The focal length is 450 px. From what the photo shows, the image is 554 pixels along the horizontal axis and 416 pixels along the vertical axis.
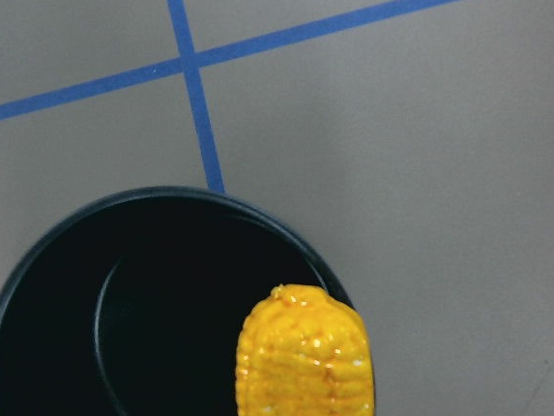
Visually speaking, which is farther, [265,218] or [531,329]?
[531,329]

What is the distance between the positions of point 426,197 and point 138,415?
220 millimetres

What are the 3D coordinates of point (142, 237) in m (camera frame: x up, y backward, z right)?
(-0.018, -0.272, -0.082)

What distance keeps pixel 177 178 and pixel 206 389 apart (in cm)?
13.1

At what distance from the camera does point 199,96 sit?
281 millimetres

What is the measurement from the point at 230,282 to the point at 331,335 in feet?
0.46

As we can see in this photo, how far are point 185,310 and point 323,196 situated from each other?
0.11 metres

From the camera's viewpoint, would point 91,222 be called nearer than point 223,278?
Yes

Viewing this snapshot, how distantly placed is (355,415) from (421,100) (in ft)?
0.64

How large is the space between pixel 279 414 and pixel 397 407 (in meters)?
0.16

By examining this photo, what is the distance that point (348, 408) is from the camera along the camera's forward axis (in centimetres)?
13.6

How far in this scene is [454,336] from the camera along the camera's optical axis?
266mm

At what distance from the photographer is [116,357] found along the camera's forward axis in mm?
276

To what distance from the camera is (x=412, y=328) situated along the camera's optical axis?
0.27m

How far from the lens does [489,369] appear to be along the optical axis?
26.4cm

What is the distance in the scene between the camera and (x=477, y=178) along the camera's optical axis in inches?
10.48

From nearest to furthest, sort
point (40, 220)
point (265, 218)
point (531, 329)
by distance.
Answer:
point (265, 218) < point (531, 329) < point (40, 220)

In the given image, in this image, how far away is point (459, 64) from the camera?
0.879 ft

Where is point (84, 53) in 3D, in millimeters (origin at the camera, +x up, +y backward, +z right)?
(101, -287, -126)

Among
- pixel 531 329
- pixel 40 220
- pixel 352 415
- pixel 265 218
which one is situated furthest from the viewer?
pixel 40 220

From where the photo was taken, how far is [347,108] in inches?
10.75

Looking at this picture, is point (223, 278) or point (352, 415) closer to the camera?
point (352, 415)

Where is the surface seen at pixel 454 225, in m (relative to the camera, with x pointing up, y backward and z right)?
(-0.011, -0.267, 0.105)
